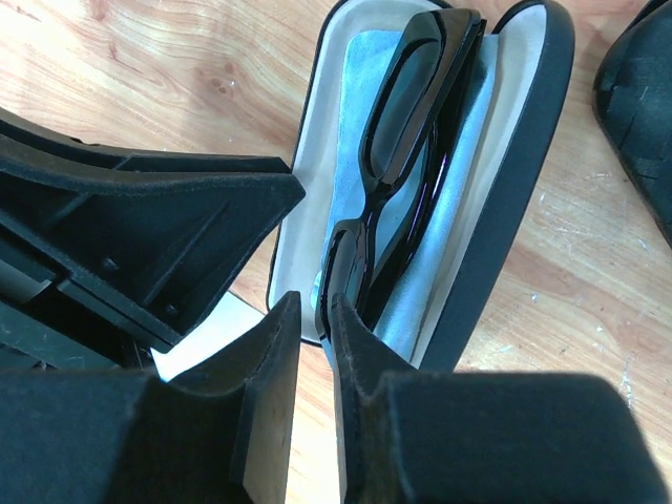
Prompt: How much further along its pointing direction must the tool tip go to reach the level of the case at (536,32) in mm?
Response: Approximately 31 mm.

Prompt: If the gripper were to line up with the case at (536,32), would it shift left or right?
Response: Right, I think.

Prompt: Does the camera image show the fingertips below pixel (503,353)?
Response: No.

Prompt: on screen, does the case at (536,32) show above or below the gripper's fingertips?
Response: In the picture, the case at (536,32) is above the gripper's fingertips.

